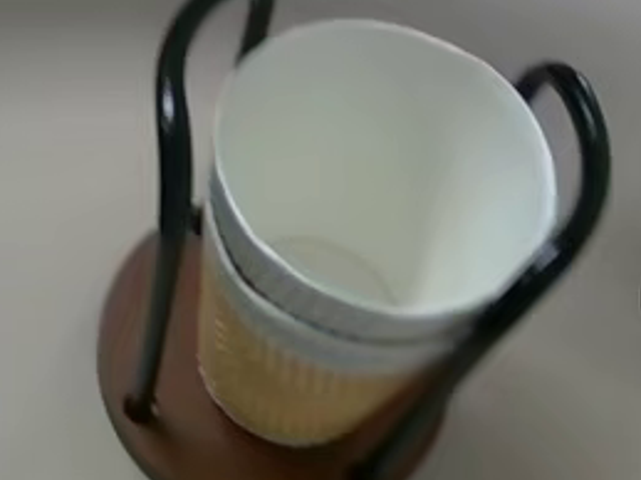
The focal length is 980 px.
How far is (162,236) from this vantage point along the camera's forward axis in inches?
7.80

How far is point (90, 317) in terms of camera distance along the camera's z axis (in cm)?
28.9

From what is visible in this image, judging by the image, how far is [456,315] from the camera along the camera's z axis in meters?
0.188

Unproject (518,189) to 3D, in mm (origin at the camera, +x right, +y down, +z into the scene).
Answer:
(42, -11, 217)

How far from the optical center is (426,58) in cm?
22.3

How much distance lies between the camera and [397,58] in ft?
0.734

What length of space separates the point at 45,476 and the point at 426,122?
5.49 inches

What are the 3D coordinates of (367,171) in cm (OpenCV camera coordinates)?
(1.1, -1.7, 24.9)

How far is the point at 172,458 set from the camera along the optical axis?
26.7 centimetres

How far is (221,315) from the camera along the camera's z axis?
0.737 ft

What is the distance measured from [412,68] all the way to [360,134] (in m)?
0.023

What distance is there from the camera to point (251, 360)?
0.227m

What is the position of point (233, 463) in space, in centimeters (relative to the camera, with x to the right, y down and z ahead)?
(-2.4, 6.1, 27.0)

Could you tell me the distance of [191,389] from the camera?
0.909 feet
